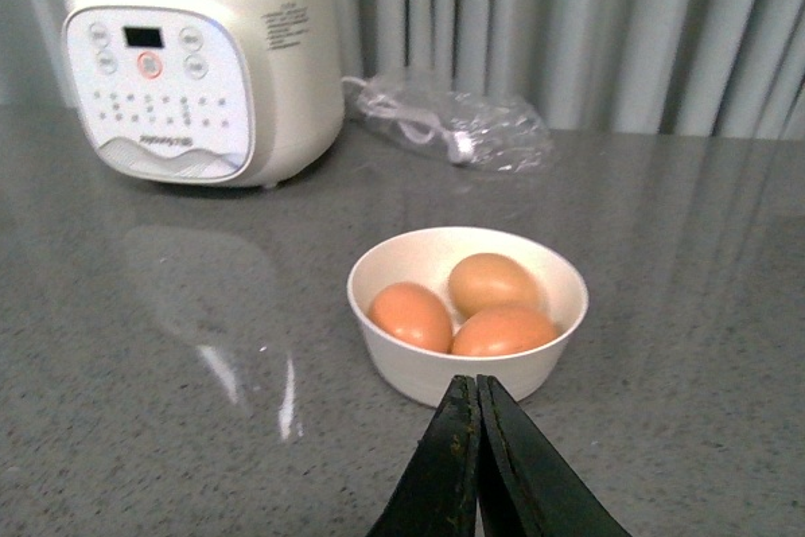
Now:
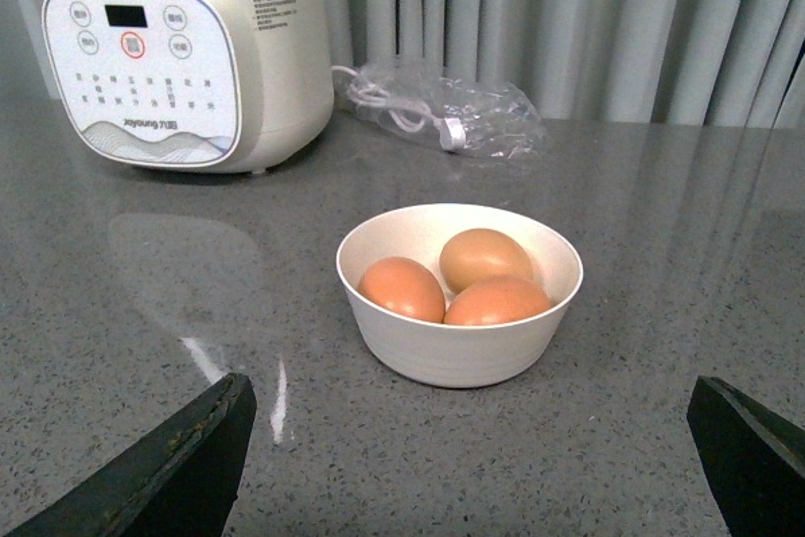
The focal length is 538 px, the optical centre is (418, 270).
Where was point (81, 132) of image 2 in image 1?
[98, 148]
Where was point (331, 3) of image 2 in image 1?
[342, 14]
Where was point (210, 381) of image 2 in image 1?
[227, 402]
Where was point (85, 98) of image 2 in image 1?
[103, 116]
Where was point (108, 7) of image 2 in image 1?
[126, 28]
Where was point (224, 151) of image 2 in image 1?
[237, 167]
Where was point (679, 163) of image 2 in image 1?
[685, 176]
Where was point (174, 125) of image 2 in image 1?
[189, 142]
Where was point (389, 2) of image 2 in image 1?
[399, 13]
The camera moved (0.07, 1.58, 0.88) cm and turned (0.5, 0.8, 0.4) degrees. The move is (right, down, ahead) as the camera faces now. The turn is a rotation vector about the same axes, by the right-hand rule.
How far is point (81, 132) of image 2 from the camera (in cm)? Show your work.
Same point in image 1: (98, 148)
Lens distortion: small
Corrected for the turn = (98, 148) rotated by (-0.5, -0.8, -0.4) degrees = (88, 154)
Disparity in y = 154 − 132 = 22 px
Pixels from centre = 154 − 270 = -116 px
Depth = (focal length × move down − pixels from centre × move ahead) / disparity = (538 × 1.58 − (-116) × 0.88) / 22 = (850.04 − (-102.08)) / 22 = 952.12 / 22 = 43.3 cm
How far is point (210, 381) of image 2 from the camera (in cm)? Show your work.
Same point in image 1: (227, 402)
Lens distortion: small
Corrected for the turn = (227, 402) rotated by (-0.5, -0.8, -0.4) degrees = (219, 409)
Disparity in y = 409 − 381 = 28 px
Pixels from centre = 409 − 270 = 139 px
Depth = (focal length × move down − pixels from centre × move ahead) / disparity = (538 × 1.58 − 139 × 0.88) / 28 = (850.04 − 122.32) / 28 = 727.72 / 28 = 26.0 cm
